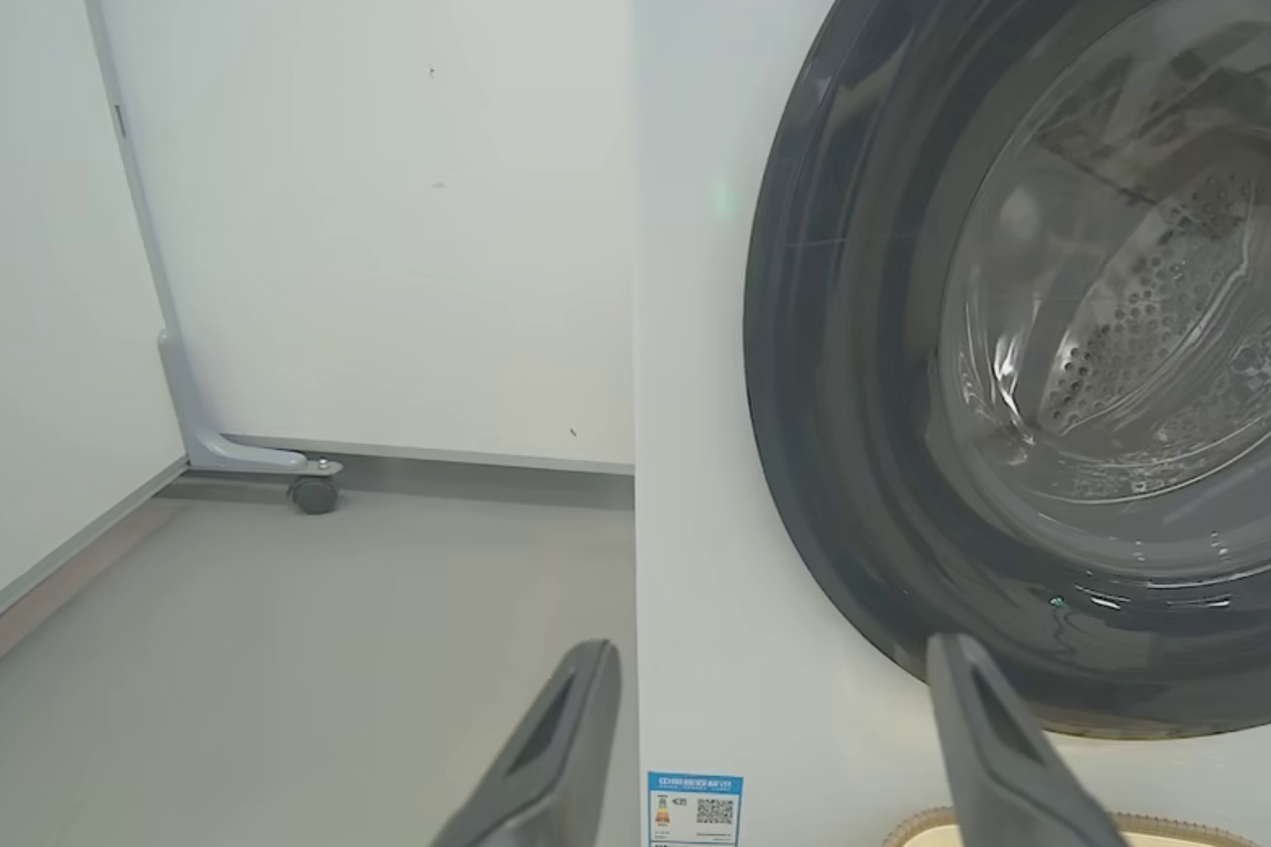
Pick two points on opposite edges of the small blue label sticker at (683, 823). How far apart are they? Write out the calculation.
Physical size ≈ 6.1 cm
Edge pixels: (647, 821), (739, 827)
Size in pixels = √((739 − 647)² + (827 − 821)²) = 92 px
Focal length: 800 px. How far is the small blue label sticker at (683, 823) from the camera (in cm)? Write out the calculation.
Distance = focal length × physical size / size in pixels = 800 × 6.1 / 92 = 53.0 cm
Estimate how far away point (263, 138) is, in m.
0.844
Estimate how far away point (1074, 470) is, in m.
0.449
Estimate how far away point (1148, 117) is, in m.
0.352
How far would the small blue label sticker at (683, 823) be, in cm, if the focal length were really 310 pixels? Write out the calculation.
Distance = focal length × physical size / size in pixels = 310 × 6.1 / 92 = 20.6 cm
